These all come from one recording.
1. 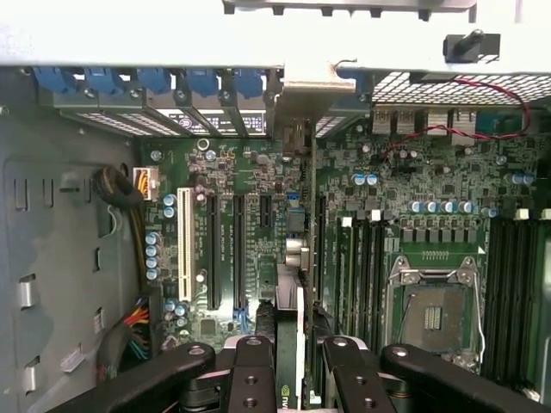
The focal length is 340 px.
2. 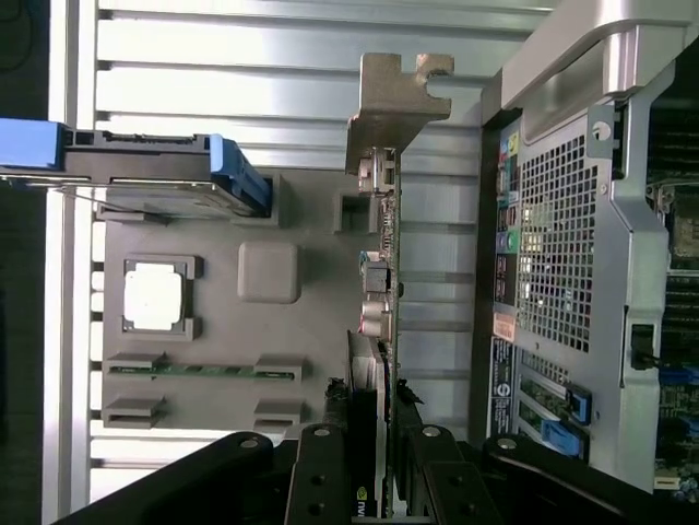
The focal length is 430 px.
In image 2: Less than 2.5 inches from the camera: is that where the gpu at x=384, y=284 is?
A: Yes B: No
B
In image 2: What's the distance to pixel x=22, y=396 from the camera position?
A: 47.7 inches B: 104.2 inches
A
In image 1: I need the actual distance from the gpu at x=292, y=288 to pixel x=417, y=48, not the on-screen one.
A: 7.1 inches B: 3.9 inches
B
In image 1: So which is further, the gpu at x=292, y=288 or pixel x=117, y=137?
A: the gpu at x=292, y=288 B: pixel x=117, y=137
B
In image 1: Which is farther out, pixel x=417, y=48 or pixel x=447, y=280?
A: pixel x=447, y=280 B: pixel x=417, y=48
A
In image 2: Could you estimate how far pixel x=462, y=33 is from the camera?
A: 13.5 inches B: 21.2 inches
A
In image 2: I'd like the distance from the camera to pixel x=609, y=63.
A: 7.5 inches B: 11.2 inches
A
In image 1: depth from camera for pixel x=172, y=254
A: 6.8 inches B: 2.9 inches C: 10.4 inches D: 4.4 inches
C
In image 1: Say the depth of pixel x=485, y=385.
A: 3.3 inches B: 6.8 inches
A
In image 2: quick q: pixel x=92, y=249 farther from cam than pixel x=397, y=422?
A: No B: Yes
B
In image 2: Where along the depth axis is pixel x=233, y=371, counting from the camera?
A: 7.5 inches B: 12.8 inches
B
